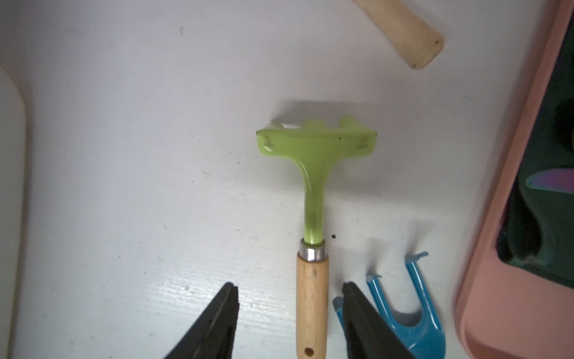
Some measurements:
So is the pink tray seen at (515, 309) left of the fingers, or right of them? right
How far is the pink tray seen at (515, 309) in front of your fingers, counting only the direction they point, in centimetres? roughly 3.3 centimetres
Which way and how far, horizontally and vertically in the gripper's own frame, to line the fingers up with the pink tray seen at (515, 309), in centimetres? right 17.2 centimetres / down 6.3 centimetres
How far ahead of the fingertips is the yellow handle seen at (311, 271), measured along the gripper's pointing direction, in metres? roughly 0.031 metres
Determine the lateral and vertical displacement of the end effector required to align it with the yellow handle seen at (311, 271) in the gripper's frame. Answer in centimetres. right 1.6 centimetres / down 2.3 centimetres
